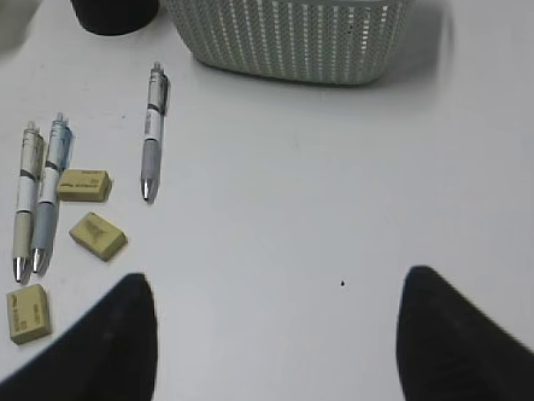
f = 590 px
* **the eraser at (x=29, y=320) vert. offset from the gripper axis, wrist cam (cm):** 14.2 down
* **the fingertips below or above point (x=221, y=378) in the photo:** above
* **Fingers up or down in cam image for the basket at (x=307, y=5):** up
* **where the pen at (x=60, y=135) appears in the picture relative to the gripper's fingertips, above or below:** above
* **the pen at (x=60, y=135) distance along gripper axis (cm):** 33.3
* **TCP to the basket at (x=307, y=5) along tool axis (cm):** 32.2
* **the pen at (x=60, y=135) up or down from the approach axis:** down
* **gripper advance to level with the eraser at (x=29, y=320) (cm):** 19.7
